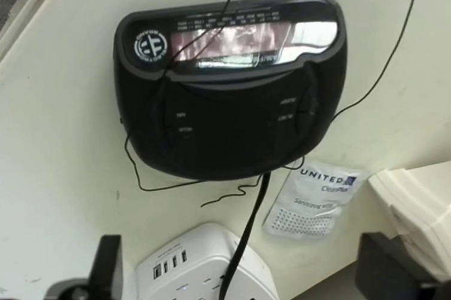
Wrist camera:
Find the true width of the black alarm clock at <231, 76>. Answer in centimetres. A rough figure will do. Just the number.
14
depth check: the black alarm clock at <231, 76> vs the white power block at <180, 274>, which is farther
white power block
